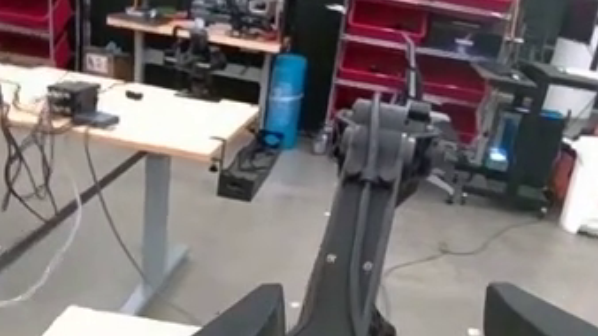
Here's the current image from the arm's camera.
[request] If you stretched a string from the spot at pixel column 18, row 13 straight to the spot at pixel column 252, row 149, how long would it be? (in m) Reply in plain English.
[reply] roughly 3.48 m
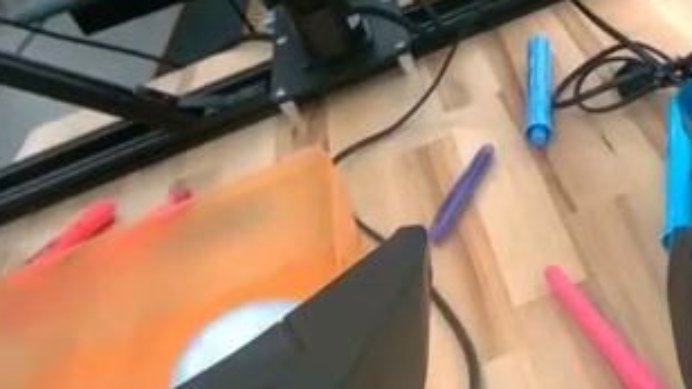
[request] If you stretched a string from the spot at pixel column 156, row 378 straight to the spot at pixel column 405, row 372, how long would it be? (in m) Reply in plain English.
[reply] roughly 0.40 m
